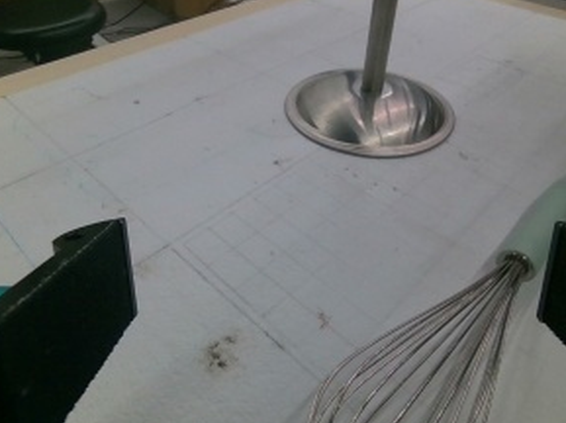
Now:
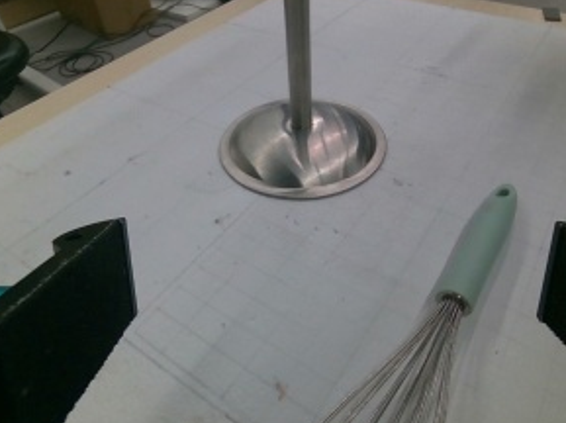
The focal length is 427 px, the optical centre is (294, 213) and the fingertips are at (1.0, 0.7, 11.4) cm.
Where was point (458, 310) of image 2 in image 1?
[521, 273]
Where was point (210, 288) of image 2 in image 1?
[263, 219]
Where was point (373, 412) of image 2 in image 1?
[416, 354]
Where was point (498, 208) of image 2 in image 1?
out of view
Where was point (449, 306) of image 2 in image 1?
[511, 266]
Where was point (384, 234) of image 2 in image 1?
[445, 199]
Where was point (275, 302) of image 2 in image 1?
[326, 241]
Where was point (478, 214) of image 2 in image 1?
[548, 194]
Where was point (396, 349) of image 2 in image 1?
[447, 301]
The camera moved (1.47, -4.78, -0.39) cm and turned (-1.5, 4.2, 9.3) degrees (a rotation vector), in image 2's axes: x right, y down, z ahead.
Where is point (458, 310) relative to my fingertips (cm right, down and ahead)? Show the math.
Match in image 1: (521, 273)
Lens distortion: small
Corrected for the turn = (521, 273) rotated by (1.5, -4.2, -9.3) degrees = (487, 226)
Disparity in y = 226 - 310 = -84 px
Pixels from centre = 226 - 213 = 13 px
Depth = (focal length × move down - pixels from centre × move ahead) / disparity = (427 × (-4.78) - 13 × (-0.39)) / (-84) = (-2041.06 - (-5.07)) / (-84) = -2035.99 / (-84) = 24.2 cm
Right of the camera = (x - centre x) × depth / focal length = (458 - 294) × 24.2 / 427 = 9.3 cm
Down from the camera = (y - centre y) × depth / focal length = (310 - 213) × 24.2 / 427 = 5.5 cm
Offset = (right, down, depth) - fingertips = (9.3, 5.5, 24.2) - (1.0, 0.7, 11.4) = (8.3, 4.8, 12.8) cm
Is that point where the fingertips would close? no
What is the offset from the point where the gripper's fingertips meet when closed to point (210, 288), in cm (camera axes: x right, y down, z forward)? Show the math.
Match in image 1: (263, 219)
Lens distortion: small
Corrected for the turn = (263, 219) rotated by (1.5, -4.2, -9.3) degrees = (232, 215)
Disparity in y = 215 - 288 = -73 px
Pixels from centre = 215 - 213 = 2 px
Depth = (focal length × move down - pixels from centre × move ahead) / disparity = (427 × (-4.78) - 2 × (-0.39)) / (-73) = (-2041.06 - (-0.78)) / (-73) = -2040.28 / (-73) = 27.9 cm
Right of the camera = (x - centre x) × depth / focal length = (210 - 294) × 27.9 / 427 = -5.5 cm
Down from the camera = (y - centre y) × depth / focal length = (288 - 213) × 27.9 / 427 = 4.9 cm
Offset = (right, down, depth) - fingertips = (-5.5, 4.9, 27.9) - (1.0, 0.7, 11.4) = (-6.5, 4.2, 16.5) cm
Is that point where the fingertips would close? no
